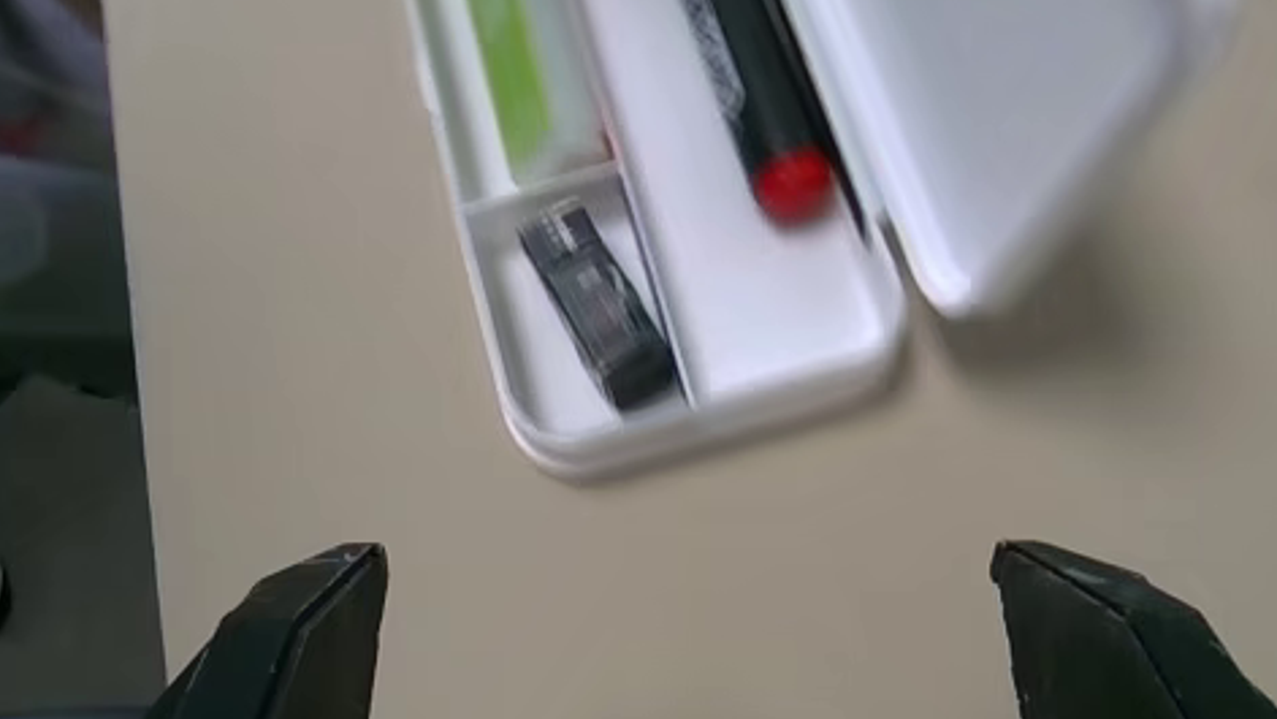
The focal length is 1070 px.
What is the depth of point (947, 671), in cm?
20.9
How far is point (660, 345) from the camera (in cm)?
22.2
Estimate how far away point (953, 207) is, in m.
0.208
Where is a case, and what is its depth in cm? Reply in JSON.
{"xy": [993, 20], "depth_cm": 18.9}
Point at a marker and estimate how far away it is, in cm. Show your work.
Location: (752, 74)
Endpoints: (703, 54), (774, 27)
Size in the image = √((774 - 703)² + (54 - 27)²) = 76 px
Actual size ≈ 1.7 cm
Depth = focal length × actual size / size in the image = 1070 × 1.7 / 76 = 23.9 cm
